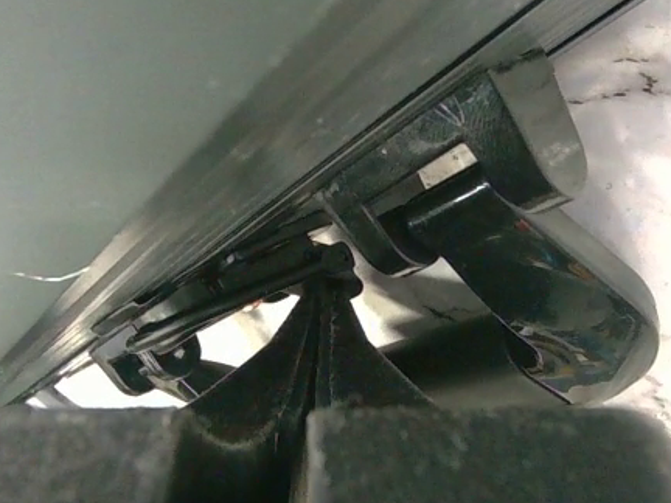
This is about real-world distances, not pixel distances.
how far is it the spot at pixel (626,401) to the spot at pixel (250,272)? I get 8.2 centimeters.
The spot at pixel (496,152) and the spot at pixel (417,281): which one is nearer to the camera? The spot at pixel (496,152) is in front.
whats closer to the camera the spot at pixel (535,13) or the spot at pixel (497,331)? Pretty sure it's the spot at pixel (535,13).
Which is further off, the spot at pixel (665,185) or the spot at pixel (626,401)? The spot at pixel (626,401), by depth.
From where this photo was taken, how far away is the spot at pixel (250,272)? Looks like 12.3 centimeters.
